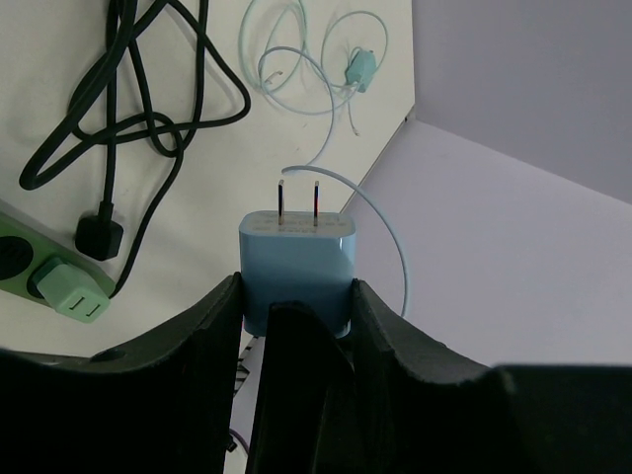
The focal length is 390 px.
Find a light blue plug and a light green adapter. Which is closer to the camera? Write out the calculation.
Light blue plug: pixel (296, 265), depth ~ 13.3 cm
Light green adapter: pixel (69, 293), depth ~ 29.0 cm
Comparison: 13.3 < 29.0
Closer to the camera: light blue plug
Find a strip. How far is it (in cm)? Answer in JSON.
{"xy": [15, 259], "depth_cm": 28.9}
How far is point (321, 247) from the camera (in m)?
0.130
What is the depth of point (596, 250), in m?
0.734
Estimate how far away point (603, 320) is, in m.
0.690
